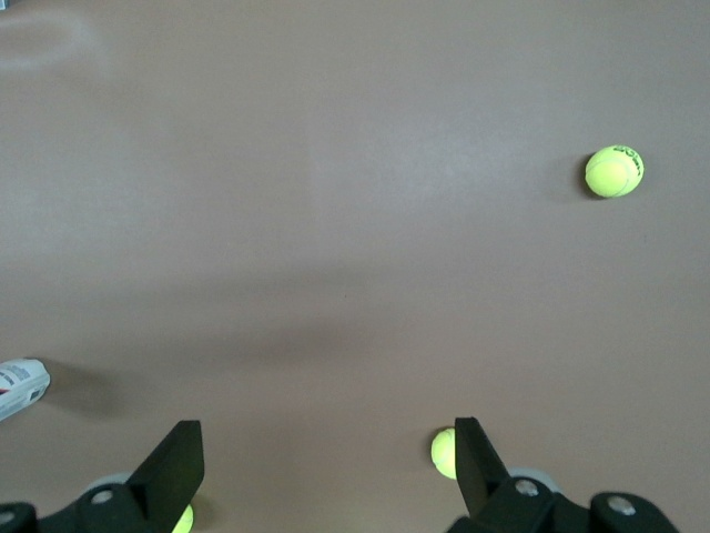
<question>What's the depth to the surface at column 184, row 445?</question>
<answer>14.0 centimeters or so.</answer>
<question>In this image, which is closer: the surface at column 429, row 239 or the surface at column 105, row 516?</question>
<answer>The surface at column 105, row 516, it seems.</answer>
<question>Depth reading at the surface at column 683, row 219?</question>
<answer>I'd estimate 60.3 centimeters.</answer>
